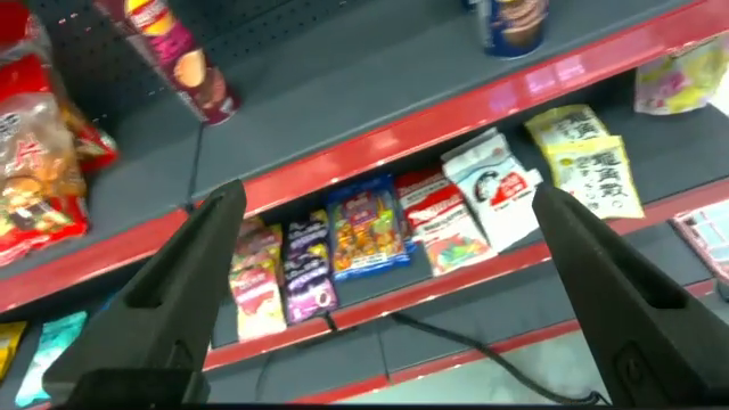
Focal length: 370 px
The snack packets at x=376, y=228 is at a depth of 81.1 cm.
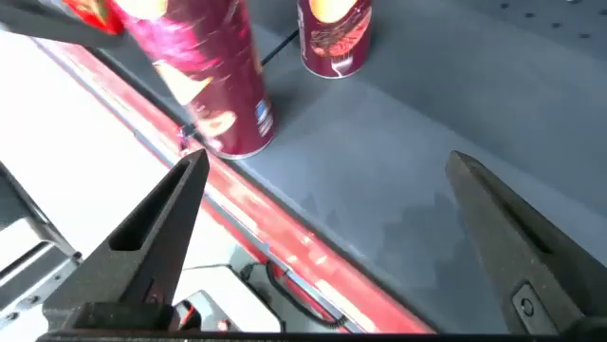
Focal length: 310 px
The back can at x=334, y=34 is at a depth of 25.7 cm.
